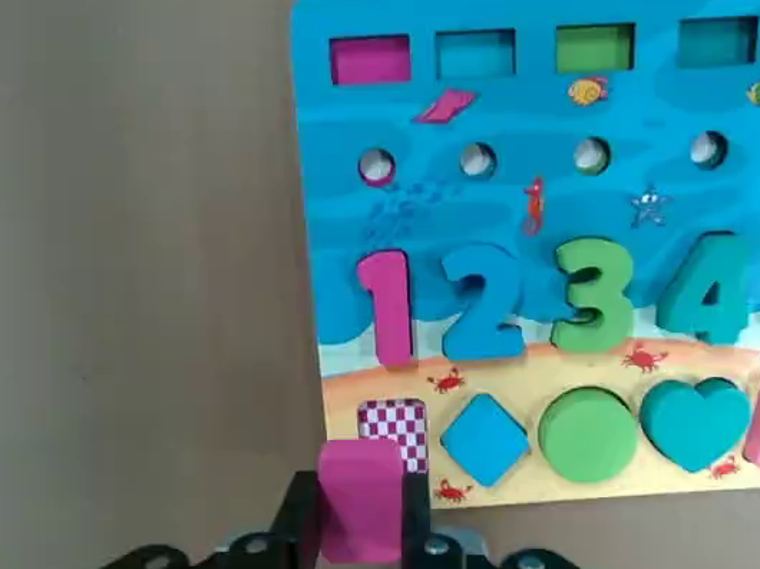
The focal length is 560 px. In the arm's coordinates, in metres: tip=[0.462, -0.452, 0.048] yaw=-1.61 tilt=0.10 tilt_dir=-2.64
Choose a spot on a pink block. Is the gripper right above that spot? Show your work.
Pink block: at (359, 472)
Spot straight below the gripper: (363, 502)
Error right in the image ≈ -0.001 m
Error up in the image ≈ 0.013 m
Image right, in the arm's axes = (cos(yaw), sin(yaw)) = (cos(-1.61), sin(-1.61)) = (-0.039, -0.999)
Image up, in the arm's axes = (-sin(yaw), cos(yaw)) = (0.999, -0.039)
Move = error right × image right + error up × image up = -0.001 × (-0.039, -0.999) + 0.013 × (0.999, -0.039) = (0.013, 0.000) m
New position = tip + move = (0.462, -0.452) + (0.013, 0.000) = (0.475, -0.452) m
Length of the move = √(0.013² + 0.000²) = 0.013 m
Lined up (within 0.02 m)? 0.013 < 0.02, so yes
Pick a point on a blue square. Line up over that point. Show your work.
Blue square: at (483, 439)
Spot straight below the gripper: (363, 502)
Error right in the image ≈ 0.042 m
Error up in the image ≈ -0.001 m
Image right, in the arm's axes = (cos(yaw), sin(yaw)) = (cos(-1.61), sin(-1.61)) = (-0.039, -0.999)
Image up, in the arm's axes = (-sin(yaw), cos(yaw)) = (0.999, -0.039)
Move = error right × image right + error up × image up = 0.042 × (-0.039, -0.999) + (-0.001) × (0.999, -0.039) = (-0.003, -0.042) m
New position = tip + move = (0.462, -0.452) + (-0.003, -0.042) = (0.459, -0.494) m
Length of the move = √((-0.003)² + (-0.042)²) = 0.042 m
Already lined up (within 0.02 m)? 0.042 ≥ 0.02, so no
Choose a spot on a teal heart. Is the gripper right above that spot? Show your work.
Teal heart: at (694, 424)
Spot straight below the gripper: (363, 502)
Error right in the image ≈ 0.119 m
Error up in the image ≈ 0.003 m
Image right, in the arm's axes = (cos(yaw), sin(yaw)) = (cos(-1.61), sin(-1.61)) = (-0.039, -0.999)
Image up, in the arm's axes = (-sin(yaw), cos(yaw)) = (0.999, -0.039)
Move = error right × image right + error up × image up = 0.119 × (-0.039, -0.999) + 0.003 × (0.999, -0.039) = (-0.002, -0.119) m
New position = tip + move = (0.462, -0.452) + (-0.002, -0.119) = (0.460, -0.571) m
Length of the move = √((-0.002)² + (-0.119)²) = 0.119 m
Lined up (within 0.02 m)? 0.119 ≥ 0.02, so no
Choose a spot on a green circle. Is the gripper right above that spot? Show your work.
Green circle: at (588, 432)
Spot straight below the gripper: (363, 502)
Error right in the image ≈ 0.080 m
Error up in the image ≈ 0.001 m
Image right, in the arm's axes = (cos(yaw), sin(yaw)) = (cos(-1.61), sin(-1.61)) = (-0.039, -0.999)
Image up, in the arm's axes = (-sin(yaw), cos(yaw)) = (0.999, -0.039)
Move = error right × image right + error up × image up = 0.080 × (-0.039, -0.999) + 0.001 × (0.999, -0.039) = (-0.002, -0.080) m
New position = tip + move = (0.462, -0.452) + (-0.002, -0.080) = (0.460, -0.532) m
Length of the move = √((-0.002)² + (-0.080)²) = 0.080 m
Lined up (within 0.02 m)? 0.080 ≥ 0.02, so no
